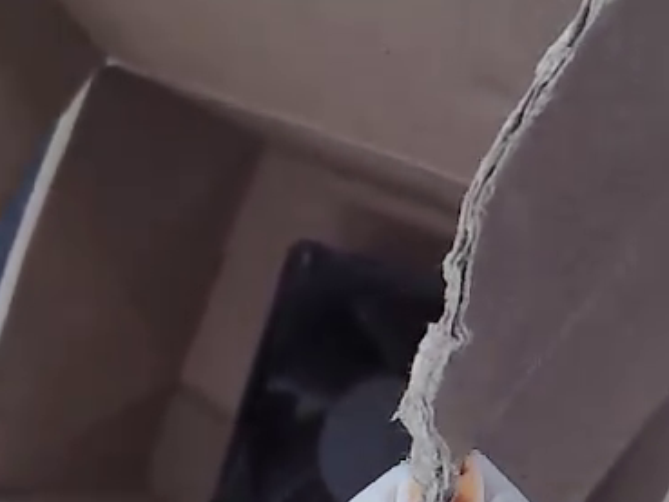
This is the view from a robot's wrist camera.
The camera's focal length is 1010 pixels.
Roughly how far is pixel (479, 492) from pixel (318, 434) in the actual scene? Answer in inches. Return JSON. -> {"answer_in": 5}
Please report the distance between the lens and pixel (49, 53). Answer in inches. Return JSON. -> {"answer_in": 9}
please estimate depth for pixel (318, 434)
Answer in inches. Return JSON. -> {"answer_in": 10}
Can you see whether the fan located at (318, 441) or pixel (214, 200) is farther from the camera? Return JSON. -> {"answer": "pixel (214, 200)"}
